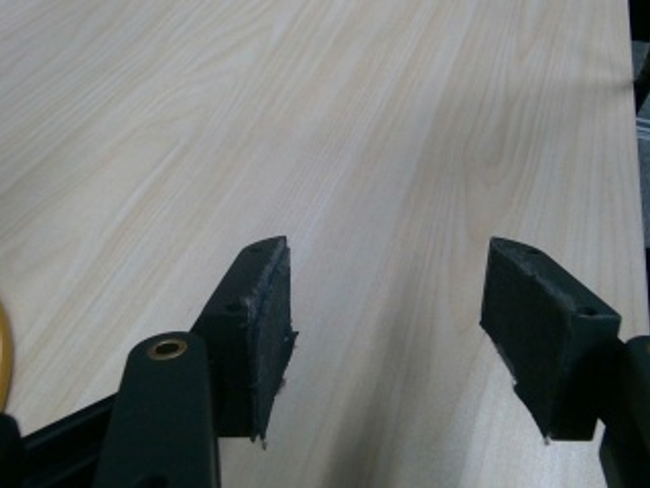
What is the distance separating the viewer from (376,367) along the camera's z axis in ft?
0.518

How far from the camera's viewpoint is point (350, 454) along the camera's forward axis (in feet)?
0.462

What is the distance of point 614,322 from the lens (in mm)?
68

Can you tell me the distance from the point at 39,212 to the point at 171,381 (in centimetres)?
18.7

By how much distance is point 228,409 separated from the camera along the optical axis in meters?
0.077

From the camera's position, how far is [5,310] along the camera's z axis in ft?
0.590

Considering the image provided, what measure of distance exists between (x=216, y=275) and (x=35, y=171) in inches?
4.65

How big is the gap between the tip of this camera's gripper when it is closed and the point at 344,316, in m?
0.062

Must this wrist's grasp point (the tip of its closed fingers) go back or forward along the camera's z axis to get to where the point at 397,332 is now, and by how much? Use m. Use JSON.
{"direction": "forward", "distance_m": 0.053}

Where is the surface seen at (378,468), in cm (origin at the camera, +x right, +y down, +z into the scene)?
(1.7, 7.1, 13.8)

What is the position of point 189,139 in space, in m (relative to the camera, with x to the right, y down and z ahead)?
(-0.071, -0.055, 0.237)

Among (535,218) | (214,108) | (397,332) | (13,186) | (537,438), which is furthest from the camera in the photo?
(214,108)

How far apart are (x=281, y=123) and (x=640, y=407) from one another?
0.704 feet

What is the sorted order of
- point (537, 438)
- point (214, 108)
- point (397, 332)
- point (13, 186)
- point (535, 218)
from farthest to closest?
1. point (214, 108)
2. point (13, 186)
3. point (535, 218)
4. point (397, 332)
5. point (537, 438)

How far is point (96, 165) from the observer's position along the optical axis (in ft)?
0.746

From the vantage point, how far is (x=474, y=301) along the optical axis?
0.562 feet

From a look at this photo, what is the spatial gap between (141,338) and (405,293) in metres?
0.102

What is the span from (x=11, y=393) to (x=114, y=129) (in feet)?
0.467

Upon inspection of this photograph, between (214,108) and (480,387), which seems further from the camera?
(214,108)

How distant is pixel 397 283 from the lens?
17.8 cm

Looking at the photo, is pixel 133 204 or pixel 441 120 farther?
pixel 441 120

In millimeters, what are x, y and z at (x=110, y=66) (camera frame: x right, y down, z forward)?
(-133, -111, 281)

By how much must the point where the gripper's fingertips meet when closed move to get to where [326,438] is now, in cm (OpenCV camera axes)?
(-1.6, 5.6, 3.2)

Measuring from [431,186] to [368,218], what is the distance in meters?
0.037

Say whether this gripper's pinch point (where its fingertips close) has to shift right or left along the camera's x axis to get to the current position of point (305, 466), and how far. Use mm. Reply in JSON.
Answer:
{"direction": "left", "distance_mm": 22}

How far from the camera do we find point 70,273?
0.620ft

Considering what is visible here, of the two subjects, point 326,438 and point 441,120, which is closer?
point 326,438
